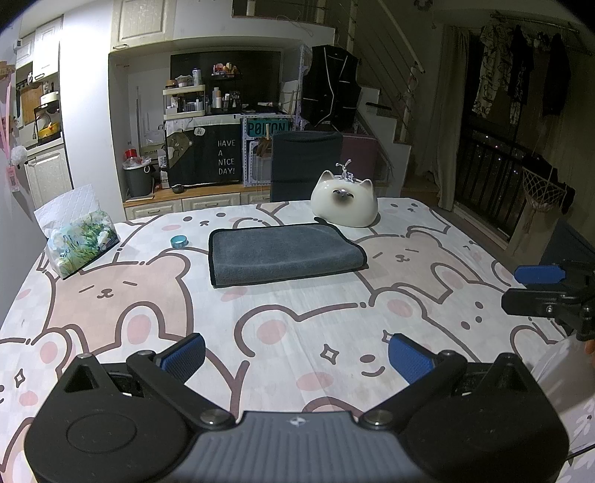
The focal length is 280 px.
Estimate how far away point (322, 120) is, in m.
1.975
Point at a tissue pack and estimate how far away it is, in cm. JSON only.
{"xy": [76, 237], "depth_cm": 46.6}
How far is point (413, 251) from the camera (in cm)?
62.3
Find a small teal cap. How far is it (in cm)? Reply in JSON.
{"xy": [179, 242], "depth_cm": 57.3}
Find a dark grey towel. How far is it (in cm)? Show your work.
Pixel: (284, 253)
Edge pixels: (208, 260), (354, 243)
Size in pixels = √((354 − 208)² + (260 − 243)²) = 147 px
Actual size ≈ 30.3 cm
Depth = focal length × actual size ÷ size in pixels = 280 × 30.3 ÷ 147 = 57.7 cm
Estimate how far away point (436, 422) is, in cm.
5.2
